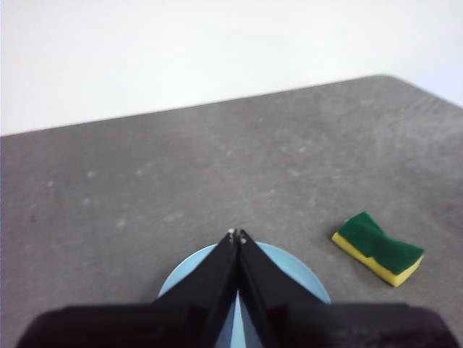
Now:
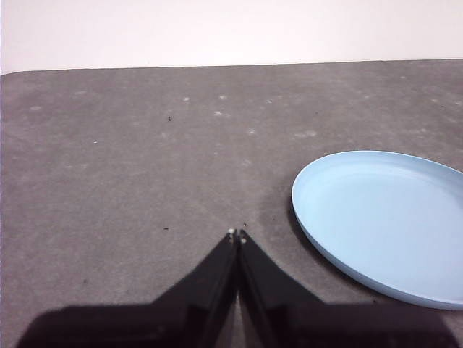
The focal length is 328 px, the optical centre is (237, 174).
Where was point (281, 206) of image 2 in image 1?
hidden
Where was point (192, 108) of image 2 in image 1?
[57, 197]
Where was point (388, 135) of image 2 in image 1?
[244, 204]
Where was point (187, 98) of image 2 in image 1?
[51, 183]
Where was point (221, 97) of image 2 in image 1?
[88, 175]
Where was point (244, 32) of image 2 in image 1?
[106, 88]
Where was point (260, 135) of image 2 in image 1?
[130, 227]
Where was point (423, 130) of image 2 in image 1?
[272, 191]
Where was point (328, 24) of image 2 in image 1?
[190, 72]
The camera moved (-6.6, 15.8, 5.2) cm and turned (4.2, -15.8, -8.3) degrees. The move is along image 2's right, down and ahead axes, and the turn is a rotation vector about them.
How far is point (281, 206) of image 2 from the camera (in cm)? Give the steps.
Match in image 1: hidden, so can't triangulate
Estimated depth: about 33.5 cm
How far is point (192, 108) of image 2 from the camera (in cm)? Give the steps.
Match in image 1: (57, 197)
Lens distortion: small
Corrected for the turn = (57, 197) rotated by (-4.2, 15.8, 8.3) degrees = (158, 200)
Parallax in y = 200 - 108 = 92 px
Pixels from centre = 200 - 174 = 26 px
Depth = (focal length * move down - pixels from centre * move ahead) / parallax = (328 * 15.8 - 26 * 5.2) / 92 = (5182.4 - 135.2) / 92 = 5047.2 / 92 = 54.9 cm
